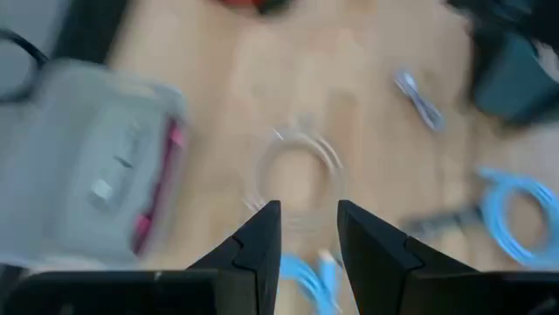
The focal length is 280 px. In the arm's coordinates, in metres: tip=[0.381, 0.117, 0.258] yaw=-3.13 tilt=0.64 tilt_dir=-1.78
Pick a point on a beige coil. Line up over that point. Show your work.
Beige coil: at (300, 171)
Going straight down, the gripper lands at: (256, 230)
Error right in the image ~ 0.058 m
Error up in the image ~ 0.078 m
Image right, in the arm's axes = (cos(yaw), sin(yaw)) = (cos(-3.13), sin(-3.13)) = (-1.000, -0.012)
Image up, in the arm's axes = (-sin(yaw), cos(yaw)) = (0.012, -1.000)
Move = error right * image right + error up * image up = 0.058 * (-1.000, -0.012) + 0.078 * (0.012, -1.000) = (-0.057, -0.079) m
New position = tip + move = (0.381, 0.117) + (-0.057, -0.079) = (0.324, 0.038) m
Length of the move = sqrt((-0.057)**2 + (-0.079)**2) = 0.097 m
Lined up before moving (within 0.02 m)? 0.097 >= 0.02, so no
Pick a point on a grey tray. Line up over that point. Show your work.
Grey tray: at (87, 166)
Going straight down, the gripper lands at: (256, 230)
Error right in the image ~ -0.206 m
Error up in the image ~ 0.071 m
Image right, in the arm's axes = (cos(yaw), sin(yaw)) = (cos(-3.13), sin(-3.13)) = (-1.000, -0.012)
Image up, in the arm's axes = (-sin(yaw), cos(yaw)) = (0.012, -1.000)
Move = error right * image right + error up * image up = -0.206 * (-1.000, -0.012) + 0.071 * (0.012, -1.000) = (0.207, -0.069) m
New position = tip + move = (0.381, 0.117) + (0.207, -0.069) = (0.588, 0.048) m
Length of the move = sqrt(0.207**2 + (-0.069)**2) = 0.218 m
Lined up before moving (within 0.02 m)? 0.218 >= 0.02, so no
